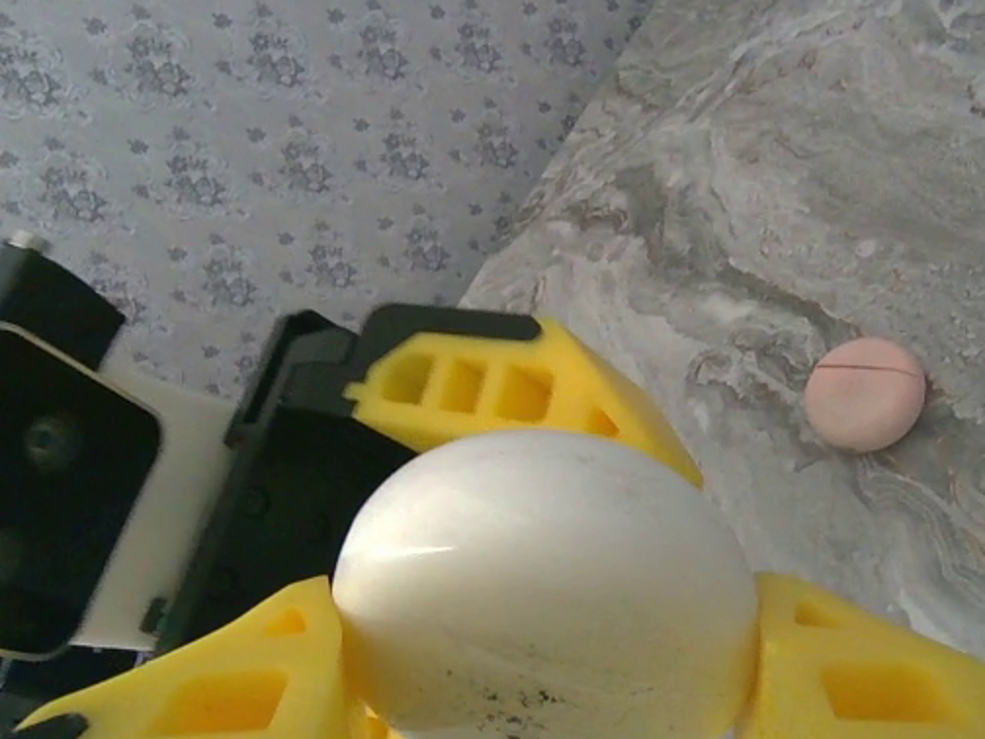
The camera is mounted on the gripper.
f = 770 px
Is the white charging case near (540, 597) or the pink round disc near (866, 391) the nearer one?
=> The white charging case.
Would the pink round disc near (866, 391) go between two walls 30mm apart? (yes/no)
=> No.
